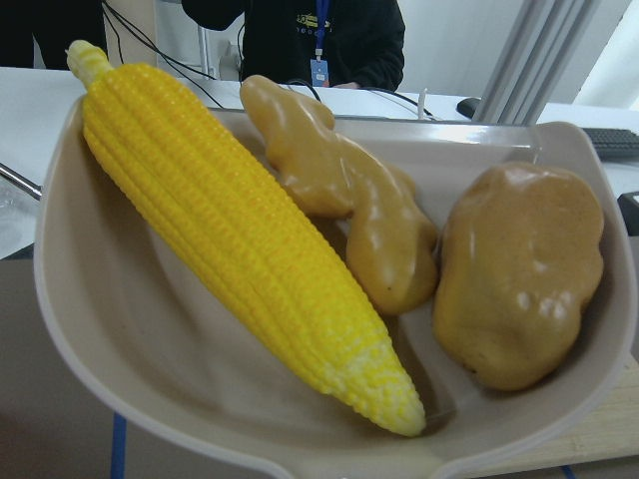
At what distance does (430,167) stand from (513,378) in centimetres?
12.1

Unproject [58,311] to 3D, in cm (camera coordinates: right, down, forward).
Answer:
(-9.0, 2.4, 16.0)

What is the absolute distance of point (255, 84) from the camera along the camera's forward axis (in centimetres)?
21.6

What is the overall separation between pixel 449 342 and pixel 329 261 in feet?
0.178

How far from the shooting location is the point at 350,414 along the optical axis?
18.8 cm

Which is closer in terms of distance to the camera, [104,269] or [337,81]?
[104,269]

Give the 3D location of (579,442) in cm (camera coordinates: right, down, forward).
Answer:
(24.5, 19.0, 43.7)

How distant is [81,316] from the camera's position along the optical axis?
6.73 inches

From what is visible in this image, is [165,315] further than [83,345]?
Yes

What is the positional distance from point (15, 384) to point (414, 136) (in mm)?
378

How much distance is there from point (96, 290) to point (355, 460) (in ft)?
0.397

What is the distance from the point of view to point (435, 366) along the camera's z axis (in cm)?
19.7

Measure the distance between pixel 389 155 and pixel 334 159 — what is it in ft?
0.160

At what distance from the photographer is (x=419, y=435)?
0.180m

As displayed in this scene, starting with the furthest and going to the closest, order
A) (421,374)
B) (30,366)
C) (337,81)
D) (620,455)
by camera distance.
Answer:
(337,81) → (620,455) → (30,366) → (421,374)

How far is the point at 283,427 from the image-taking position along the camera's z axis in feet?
0.608

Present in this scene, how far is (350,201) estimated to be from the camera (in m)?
0.212

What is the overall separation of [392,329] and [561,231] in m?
0.077

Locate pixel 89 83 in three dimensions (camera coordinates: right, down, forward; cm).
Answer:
(-9.6, -6.7, 19.4)

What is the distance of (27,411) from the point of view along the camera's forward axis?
373 millimetres

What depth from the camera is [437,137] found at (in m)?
0.253

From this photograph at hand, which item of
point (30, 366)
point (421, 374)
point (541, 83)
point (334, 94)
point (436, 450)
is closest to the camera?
point (436, 450)

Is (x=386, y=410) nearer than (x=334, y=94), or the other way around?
(x=386, y=410)
